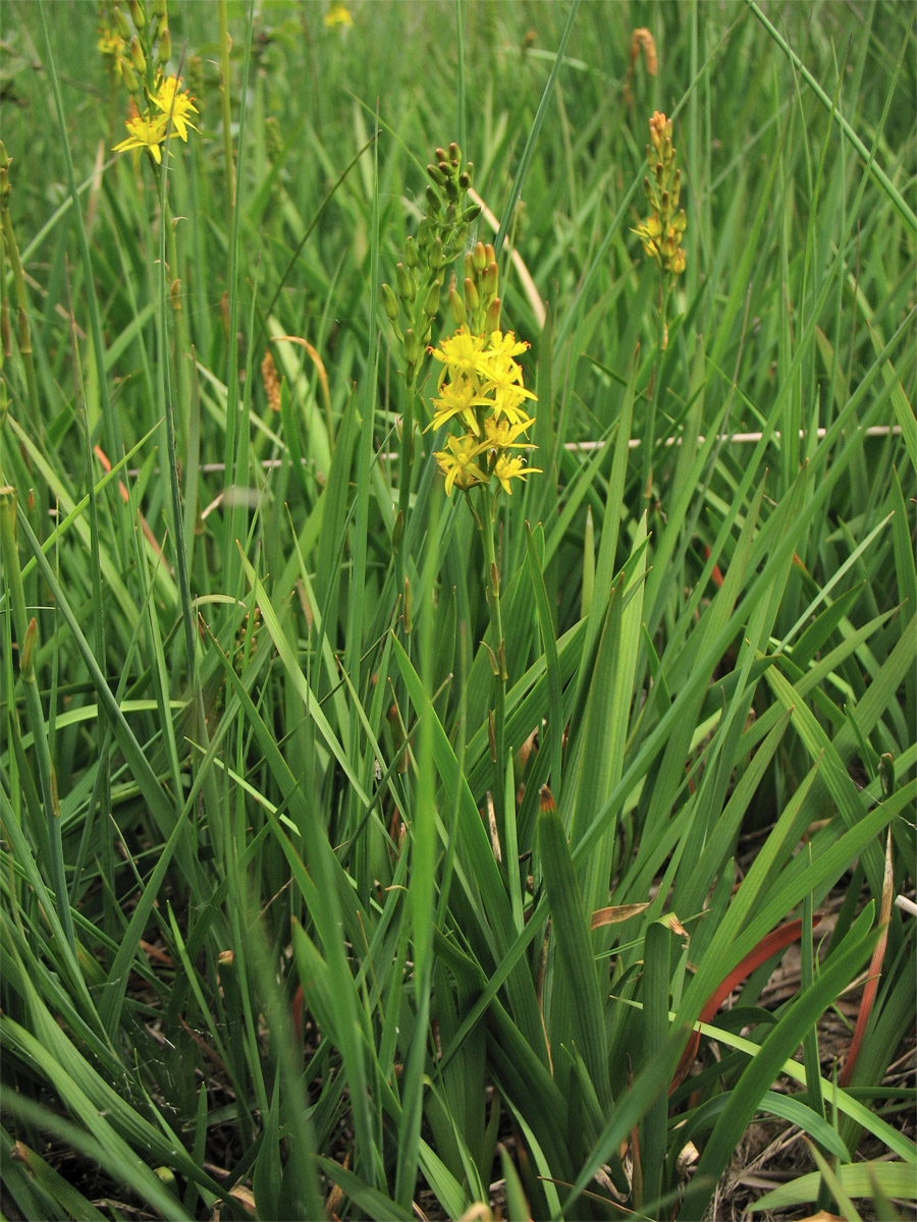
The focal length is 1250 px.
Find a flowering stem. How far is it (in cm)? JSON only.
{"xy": [495, 653], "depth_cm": 35.2}
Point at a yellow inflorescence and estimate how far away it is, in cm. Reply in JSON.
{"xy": [662, 201], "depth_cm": 52.8}
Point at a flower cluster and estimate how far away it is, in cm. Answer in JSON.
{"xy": [429, 255], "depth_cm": 35.8}
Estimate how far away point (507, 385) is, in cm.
32.5
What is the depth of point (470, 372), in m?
0.32
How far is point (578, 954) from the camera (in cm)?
34.7
